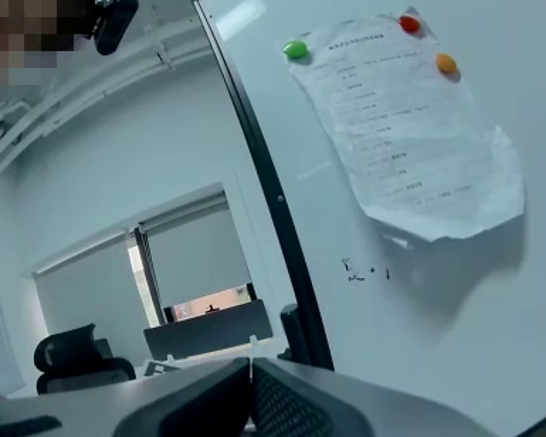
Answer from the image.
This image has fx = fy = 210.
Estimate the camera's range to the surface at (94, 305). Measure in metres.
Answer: 1.291 meters.
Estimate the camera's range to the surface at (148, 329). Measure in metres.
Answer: 1.068 meters.
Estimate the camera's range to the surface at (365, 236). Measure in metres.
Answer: 0.205 meters.
